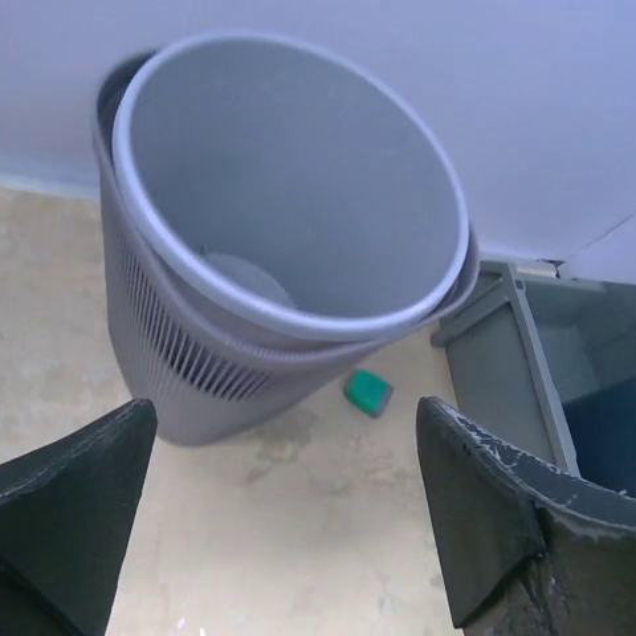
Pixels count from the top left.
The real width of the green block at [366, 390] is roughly 5.4 cm.
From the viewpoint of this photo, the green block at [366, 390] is 62.2 cm away.
